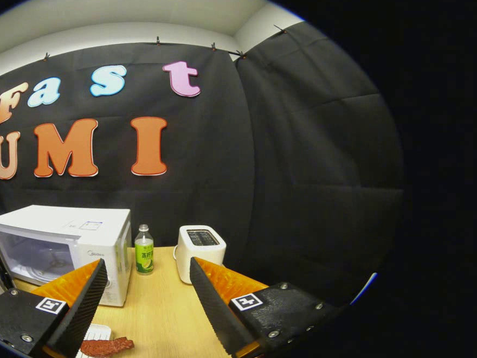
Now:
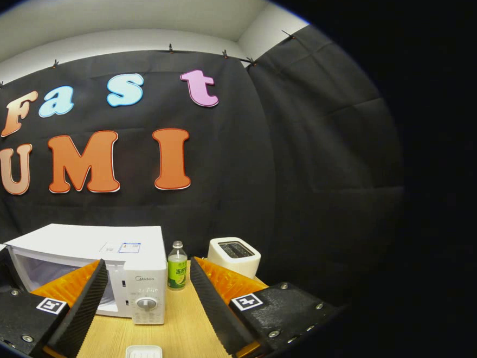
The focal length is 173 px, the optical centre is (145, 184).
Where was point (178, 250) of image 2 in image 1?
[144, 234]
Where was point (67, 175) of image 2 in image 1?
[50, 160]
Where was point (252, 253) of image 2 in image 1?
[218, 242]
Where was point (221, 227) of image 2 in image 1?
[197, 215]
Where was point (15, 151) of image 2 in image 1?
[5, 138]
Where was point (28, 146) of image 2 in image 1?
[17, 134]
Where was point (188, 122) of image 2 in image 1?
[168, 111]
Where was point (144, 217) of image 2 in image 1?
[119, 202]
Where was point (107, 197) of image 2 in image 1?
[85, 181]
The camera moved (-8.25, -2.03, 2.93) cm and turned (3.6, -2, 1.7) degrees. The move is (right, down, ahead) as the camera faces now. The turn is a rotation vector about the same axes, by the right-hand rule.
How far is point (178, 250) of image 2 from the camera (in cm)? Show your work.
Match in image 1: (144, 234)
Lens distortion: too large to triangulate
Estimated depth ≈ 49.1 cm
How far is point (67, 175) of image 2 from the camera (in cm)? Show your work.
Match in image 1: (50, 160)
Lens distortion: too large to triangulate
Estimated depth ≈ 79.2 cm
